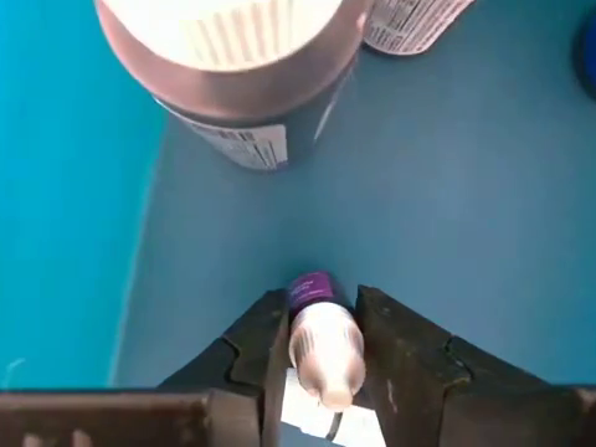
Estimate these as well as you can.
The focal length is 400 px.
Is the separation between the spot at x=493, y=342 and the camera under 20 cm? yes
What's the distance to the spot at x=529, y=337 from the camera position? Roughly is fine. ~13 cm
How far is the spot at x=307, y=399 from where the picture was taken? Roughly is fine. ~11 cm
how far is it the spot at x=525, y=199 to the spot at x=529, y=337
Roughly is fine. ~4 cm
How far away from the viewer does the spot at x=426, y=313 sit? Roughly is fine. ~13 cm
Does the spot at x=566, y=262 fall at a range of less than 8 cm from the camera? no
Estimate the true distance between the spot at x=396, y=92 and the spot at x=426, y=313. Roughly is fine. ~7 cm
